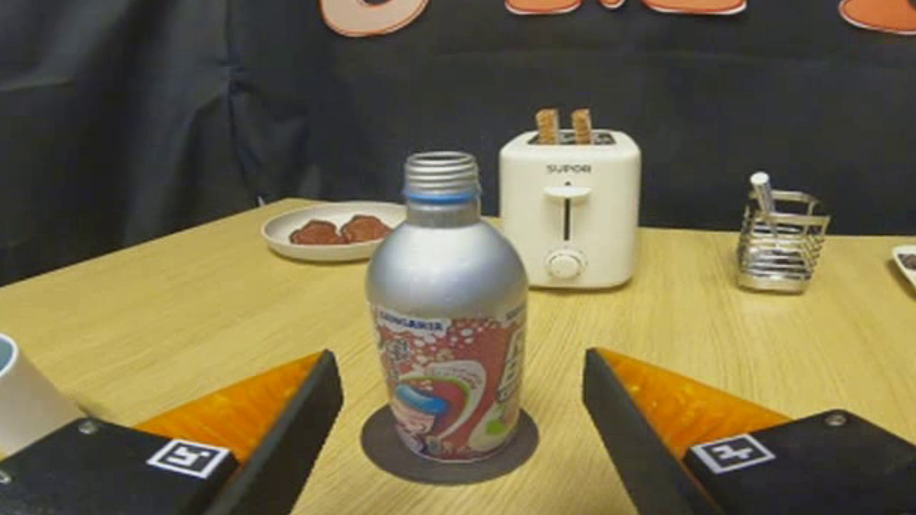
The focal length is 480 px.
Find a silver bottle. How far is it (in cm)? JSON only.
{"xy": [447, 315], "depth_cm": 18.8}
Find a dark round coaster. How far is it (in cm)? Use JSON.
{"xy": [443, 469], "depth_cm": 21.4}
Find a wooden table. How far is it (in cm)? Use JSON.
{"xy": [819, 352], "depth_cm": 27.1}
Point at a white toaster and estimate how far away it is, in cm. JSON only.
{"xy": [568, 206], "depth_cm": 42.3}
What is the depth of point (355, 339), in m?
0.36
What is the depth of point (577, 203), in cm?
42.1
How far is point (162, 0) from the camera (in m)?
0.79
